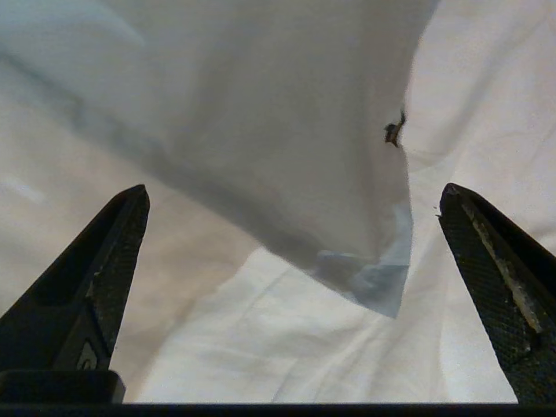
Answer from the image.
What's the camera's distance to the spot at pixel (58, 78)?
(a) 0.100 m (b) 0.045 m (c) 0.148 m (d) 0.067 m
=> c
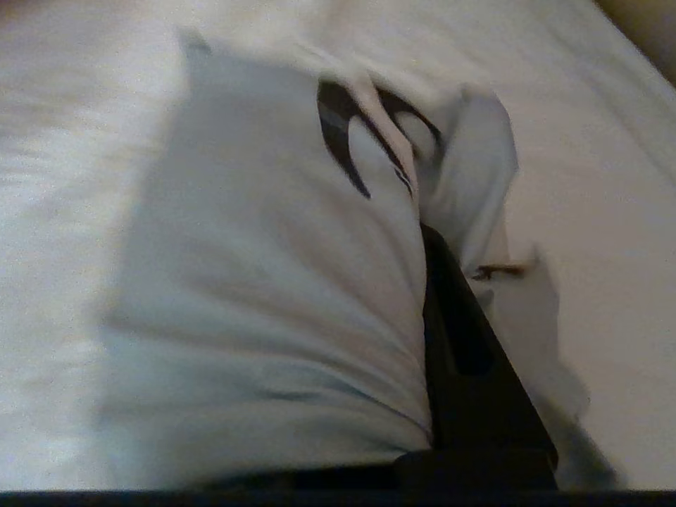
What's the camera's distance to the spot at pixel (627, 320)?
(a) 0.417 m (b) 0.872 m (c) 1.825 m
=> a
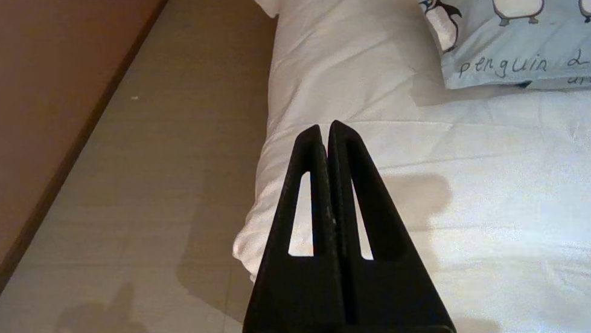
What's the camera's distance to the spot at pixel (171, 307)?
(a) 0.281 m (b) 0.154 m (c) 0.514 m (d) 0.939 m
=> d
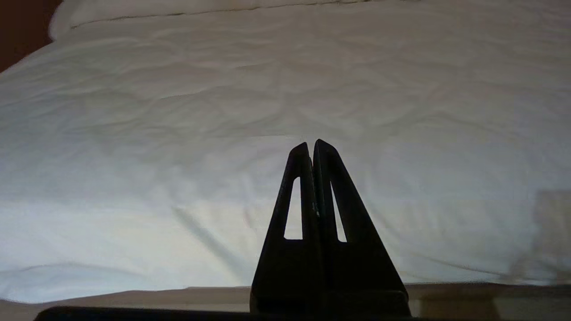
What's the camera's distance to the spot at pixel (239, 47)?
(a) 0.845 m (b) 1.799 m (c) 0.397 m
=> a
